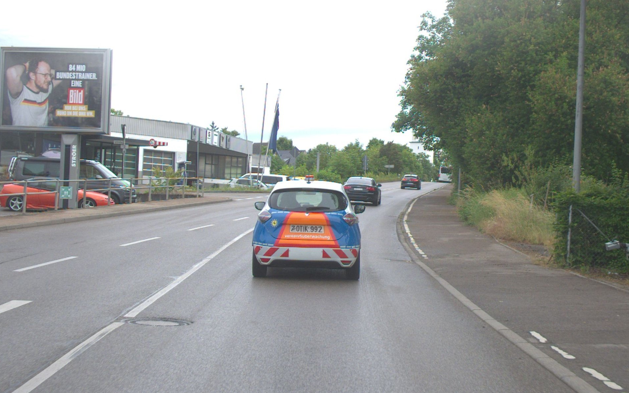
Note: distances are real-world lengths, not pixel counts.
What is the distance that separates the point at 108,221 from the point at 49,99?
9.96 meters

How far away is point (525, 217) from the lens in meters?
30.9

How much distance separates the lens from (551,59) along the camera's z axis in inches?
1618

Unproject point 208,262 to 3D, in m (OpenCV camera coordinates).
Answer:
(-1.84, 1.14, 19.72)

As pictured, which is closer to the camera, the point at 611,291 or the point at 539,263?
the point at 611,291

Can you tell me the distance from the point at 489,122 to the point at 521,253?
56.2 feet

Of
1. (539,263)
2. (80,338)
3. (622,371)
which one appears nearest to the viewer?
(622,371)

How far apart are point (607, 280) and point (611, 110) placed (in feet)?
72.6

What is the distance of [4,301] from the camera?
13110 millimetres

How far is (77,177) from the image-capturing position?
124ft

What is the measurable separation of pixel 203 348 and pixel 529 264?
41.8 ft

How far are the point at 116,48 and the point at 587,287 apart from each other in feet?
80.5

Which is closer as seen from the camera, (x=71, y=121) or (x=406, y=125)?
(x=71, y=121)

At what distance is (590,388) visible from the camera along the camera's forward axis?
27.5 ft

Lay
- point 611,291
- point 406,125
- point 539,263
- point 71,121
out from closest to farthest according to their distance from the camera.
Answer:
1. point 611,291
2. point 539,263
3. point 71,121
4. point 406,125

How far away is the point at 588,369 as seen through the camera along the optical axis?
364 inches

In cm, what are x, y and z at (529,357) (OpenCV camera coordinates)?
(191, 142, 1012)

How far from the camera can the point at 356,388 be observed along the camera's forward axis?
833 centimetres

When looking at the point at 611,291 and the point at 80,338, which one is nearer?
the point at 80,338

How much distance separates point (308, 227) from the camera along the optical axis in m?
16.9

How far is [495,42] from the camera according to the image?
42.7 metres

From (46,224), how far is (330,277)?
11287 millimetres

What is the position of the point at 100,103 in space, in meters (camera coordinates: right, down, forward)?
(-7.15, -3.11, 38.04)
